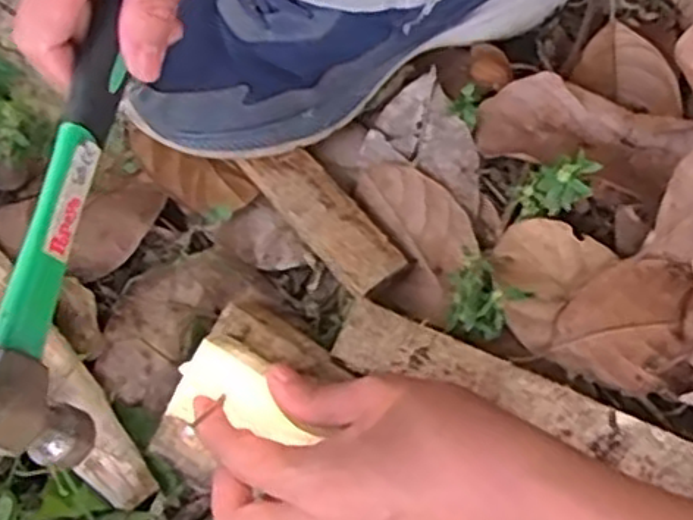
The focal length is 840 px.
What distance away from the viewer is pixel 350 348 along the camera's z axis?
42.8cm

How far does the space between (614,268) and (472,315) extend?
8.4cm

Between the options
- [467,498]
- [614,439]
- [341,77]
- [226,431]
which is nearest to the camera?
[467,498]

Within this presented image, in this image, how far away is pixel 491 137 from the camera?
18.92 inches

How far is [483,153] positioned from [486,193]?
0.023 metres

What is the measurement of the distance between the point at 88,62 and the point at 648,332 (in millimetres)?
305

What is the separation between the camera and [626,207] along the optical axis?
1.552ft

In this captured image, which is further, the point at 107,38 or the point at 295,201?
the point at 295,201

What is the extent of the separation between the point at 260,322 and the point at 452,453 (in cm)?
14.0

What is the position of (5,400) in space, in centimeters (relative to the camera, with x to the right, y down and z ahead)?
(-11.8, 4.8, 28.9)

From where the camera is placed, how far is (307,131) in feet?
1.573

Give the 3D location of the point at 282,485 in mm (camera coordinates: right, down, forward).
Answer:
(-25, 90, 335)

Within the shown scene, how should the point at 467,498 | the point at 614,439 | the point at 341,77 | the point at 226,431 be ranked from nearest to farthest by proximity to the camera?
the point at 467,498 → the point at 226,431 → the point at 614,439 → the point at 341,77

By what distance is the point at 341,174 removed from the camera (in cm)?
49.3

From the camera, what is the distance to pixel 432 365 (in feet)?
1.400

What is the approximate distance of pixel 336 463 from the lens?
1.085 feet

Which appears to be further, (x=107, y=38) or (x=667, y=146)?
(x=667, y=146)

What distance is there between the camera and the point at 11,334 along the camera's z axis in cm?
29.8

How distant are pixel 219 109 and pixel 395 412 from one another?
19.7 centimetres

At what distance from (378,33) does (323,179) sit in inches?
3.46

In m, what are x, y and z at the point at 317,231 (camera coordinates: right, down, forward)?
(-0.016, -0.016, 0.462)

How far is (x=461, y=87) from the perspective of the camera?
48.9 centimetres

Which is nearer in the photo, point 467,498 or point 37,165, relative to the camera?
point 467,498
